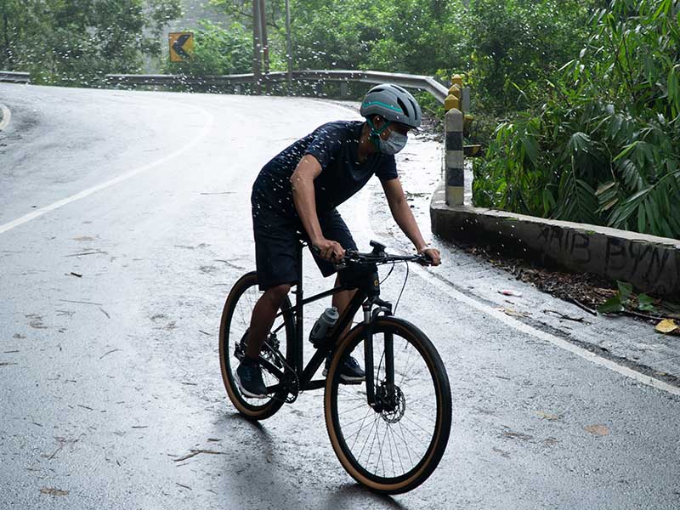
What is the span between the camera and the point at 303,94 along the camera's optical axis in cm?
3347

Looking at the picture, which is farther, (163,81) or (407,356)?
(163,81)

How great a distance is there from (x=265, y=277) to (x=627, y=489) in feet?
6.57

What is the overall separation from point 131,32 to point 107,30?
4.48ft

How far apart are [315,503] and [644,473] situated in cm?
157

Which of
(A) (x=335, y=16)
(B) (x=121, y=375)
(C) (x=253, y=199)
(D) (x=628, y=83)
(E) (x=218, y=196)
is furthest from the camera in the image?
(A) (x=335, y=16)

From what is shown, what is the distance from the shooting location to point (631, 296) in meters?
7.49

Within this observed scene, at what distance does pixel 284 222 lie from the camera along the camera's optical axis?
193 inches

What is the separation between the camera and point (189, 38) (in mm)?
41312

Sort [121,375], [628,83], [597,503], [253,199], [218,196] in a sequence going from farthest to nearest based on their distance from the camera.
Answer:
[218,196]
[628,83]
[121,375]
[253,199]
[597,503]

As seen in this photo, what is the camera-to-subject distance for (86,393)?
5617 millimetres

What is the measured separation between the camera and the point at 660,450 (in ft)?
15.8

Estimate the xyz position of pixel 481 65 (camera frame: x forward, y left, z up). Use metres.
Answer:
(19.16, -2.82, 3.78)

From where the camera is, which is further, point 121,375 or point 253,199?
point 121,375

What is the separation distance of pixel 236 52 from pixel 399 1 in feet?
55.4

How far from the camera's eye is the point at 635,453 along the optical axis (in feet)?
15.7

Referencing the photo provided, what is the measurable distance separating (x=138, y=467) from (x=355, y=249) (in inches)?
58.8

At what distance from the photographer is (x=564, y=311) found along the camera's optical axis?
7.38 metres

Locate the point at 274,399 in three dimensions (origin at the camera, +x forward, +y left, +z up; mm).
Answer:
(5152, 348, -771)

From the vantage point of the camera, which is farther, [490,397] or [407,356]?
[490,397]

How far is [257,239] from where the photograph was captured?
494cm

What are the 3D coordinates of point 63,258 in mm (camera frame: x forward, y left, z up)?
(8906, 2561, -35)

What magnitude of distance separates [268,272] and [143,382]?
1.40 meters
